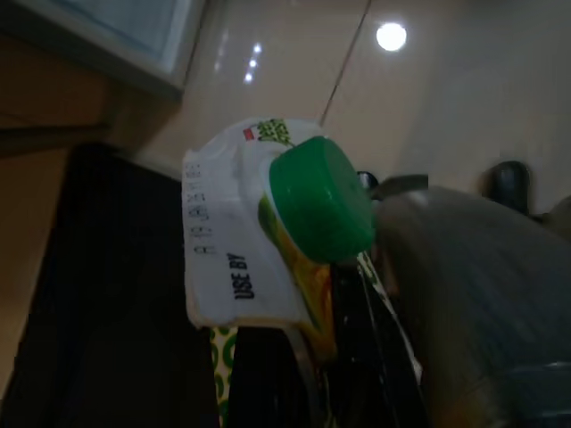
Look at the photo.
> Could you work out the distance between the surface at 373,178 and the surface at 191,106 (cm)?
around 34.8 centimeters
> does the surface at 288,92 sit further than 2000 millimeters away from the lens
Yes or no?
no
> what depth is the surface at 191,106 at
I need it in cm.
around 65.2 centimeters
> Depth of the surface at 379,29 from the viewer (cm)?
around 60.8 centimeters
